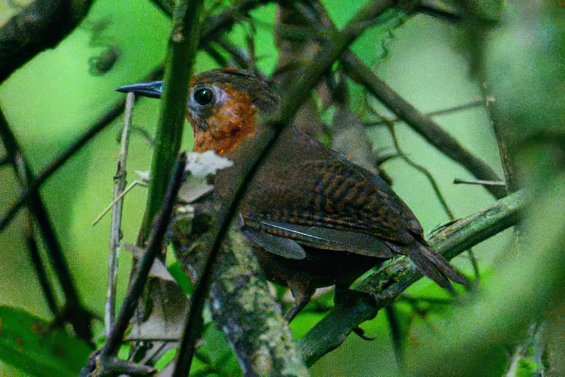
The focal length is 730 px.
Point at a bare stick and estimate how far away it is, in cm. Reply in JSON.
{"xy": [117, 215], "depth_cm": 23.3}
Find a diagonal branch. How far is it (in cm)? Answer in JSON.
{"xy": [408, 274], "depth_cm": 25.4}
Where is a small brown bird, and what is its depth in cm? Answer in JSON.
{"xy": [304, 193], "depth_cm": 23.4}
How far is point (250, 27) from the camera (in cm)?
26.5
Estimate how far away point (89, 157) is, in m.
0.254
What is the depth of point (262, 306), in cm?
16.9
